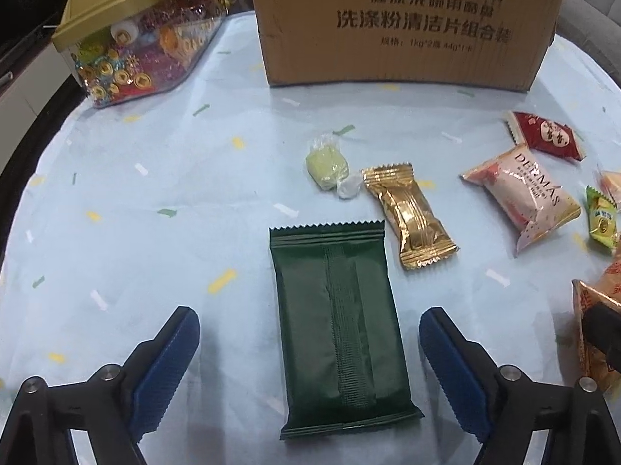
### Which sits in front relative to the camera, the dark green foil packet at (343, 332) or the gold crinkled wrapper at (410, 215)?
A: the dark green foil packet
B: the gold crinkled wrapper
A

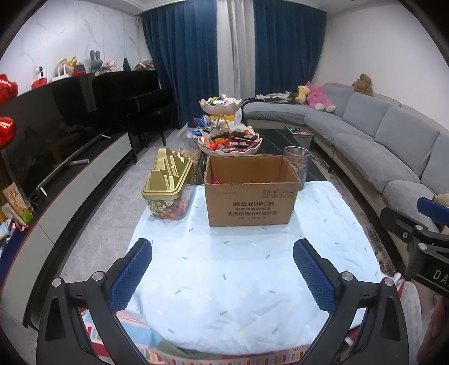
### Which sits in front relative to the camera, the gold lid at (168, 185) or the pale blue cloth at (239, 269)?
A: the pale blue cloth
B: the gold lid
A

